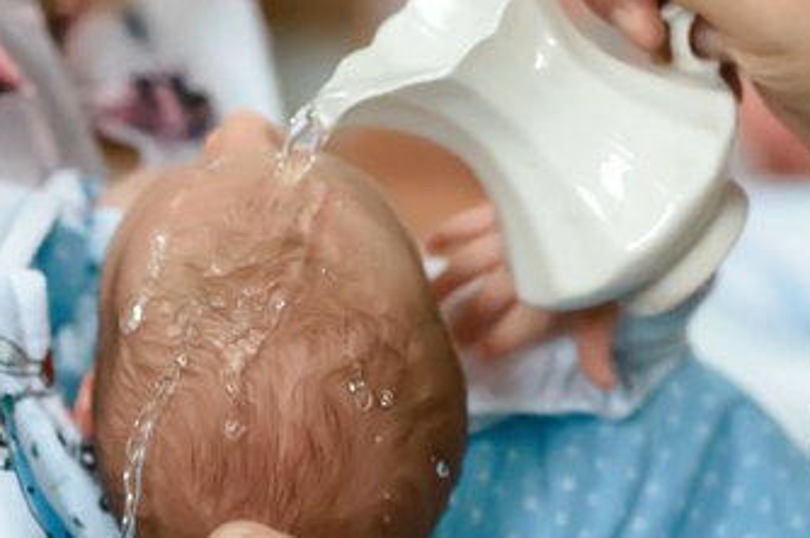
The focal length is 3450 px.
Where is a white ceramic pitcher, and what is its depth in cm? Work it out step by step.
Pixel: (556, 127)
Edges: (406, 6), (721, 258)
Apparent size = sqrt((721 - 406)^2 + (258 - 6)^2) = 403 px
Physical size ≈ 12.2 cm
Distance = focal length * physical size / apparent size = 3450 * 12.2 / 403 = 104.4 cm
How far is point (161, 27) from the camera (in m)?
1.346
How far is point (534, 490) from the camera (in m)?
1.159
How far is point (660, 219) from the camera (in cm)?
104.0
